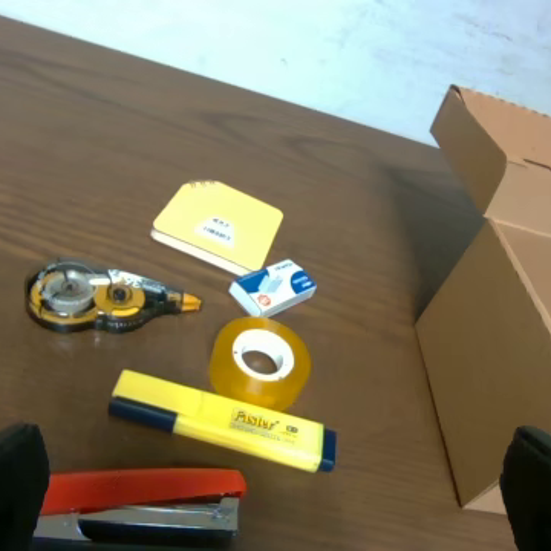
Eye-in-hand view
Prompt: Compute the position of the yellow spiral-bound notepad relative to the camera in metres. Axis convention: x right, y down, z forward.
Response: (-0.041, -0.039, 0.362)

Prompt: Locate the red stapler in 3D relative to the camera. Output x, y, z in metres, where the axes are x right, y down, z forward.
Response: (-0.052, 0.096, 0.206)

